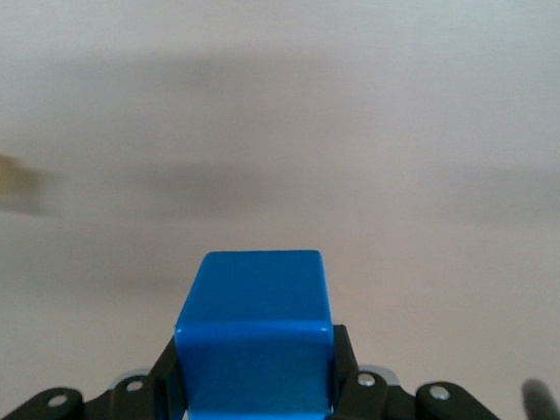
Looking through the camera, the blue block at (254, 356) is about 5.0in away.
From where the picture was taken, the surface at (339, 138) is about 14.1in away.
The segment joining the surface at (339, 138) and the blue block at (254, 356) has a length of 10.4in.
